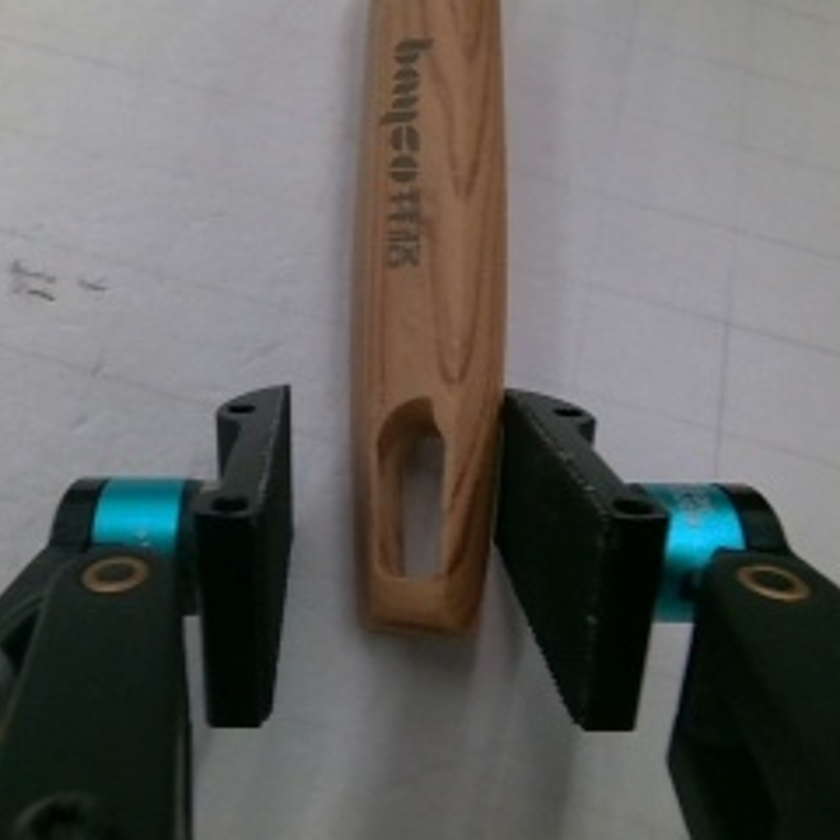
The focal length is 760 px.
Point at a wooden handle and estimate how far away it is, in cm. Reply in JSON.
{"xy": [432, 166], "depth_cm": 10.6}
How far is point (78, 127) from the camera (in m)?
0.135
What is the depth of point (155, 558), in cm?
6.8
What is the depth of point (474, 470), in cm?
9.0
